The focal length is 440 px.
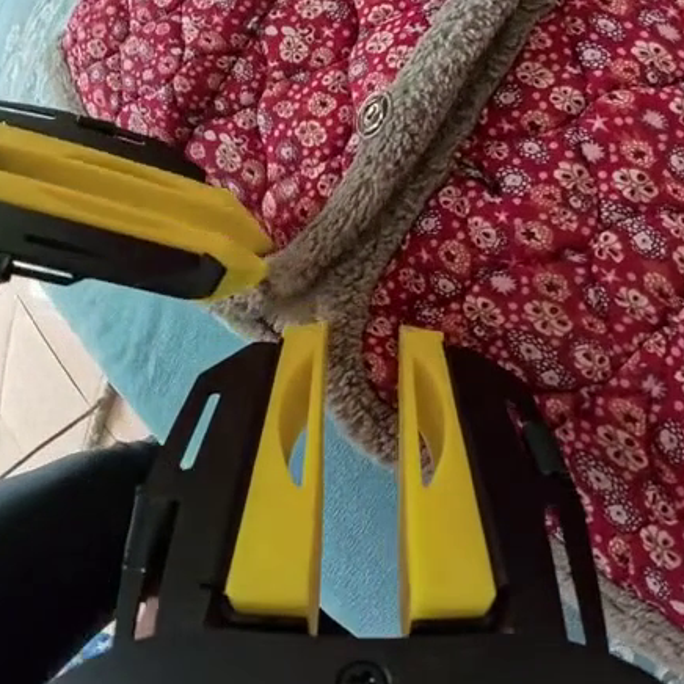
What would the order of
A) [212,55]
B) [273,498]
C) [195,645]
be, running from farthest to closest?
[212,55] > [273,498] > [195,645]

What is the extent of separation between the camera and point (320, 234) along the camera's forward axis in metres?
0.142

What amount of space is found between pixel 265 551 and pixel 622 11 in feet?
0.607

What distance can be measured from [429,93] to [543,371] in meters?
0.094

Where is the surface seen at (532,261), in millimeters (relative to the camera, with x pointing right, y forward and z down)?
(60, 130, -26)

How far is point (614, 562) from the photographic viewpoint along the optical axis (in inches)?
4.54

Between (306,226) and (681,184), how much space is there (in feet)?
0.410

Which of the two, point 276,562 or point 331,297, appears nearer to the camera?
point 276,562

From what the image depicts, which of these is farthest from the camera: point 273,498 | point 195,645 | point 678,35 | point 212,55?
point 212,55

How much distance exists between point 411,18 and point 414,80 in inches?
1.34

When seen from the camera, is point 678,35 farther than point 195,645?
Yes

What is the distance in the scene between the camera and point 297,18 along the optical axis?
152 millimetres

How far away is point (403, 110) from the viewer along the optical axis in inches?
4.97

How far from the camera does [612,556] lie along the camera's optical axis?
0.116 meters

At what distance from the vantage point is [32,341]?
1198 mm

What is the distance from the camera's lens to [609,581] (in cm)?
11.7

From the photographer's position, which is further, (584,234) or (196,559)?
(584,234)

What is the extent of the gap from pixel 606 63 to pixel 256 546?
0.550 feet

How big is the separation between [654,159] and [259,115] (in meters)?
0.146

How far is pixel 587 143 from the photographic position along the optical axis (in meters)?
0.120

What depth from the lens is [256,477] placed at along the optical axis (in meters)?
0.078

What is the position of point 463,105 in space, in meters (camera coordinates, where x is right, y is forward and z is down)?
(0.040, 0.130, -0.078)

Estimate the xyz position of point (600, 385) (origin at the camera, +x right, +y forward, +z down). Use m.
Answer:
(0.079, 0.122, 0.013)
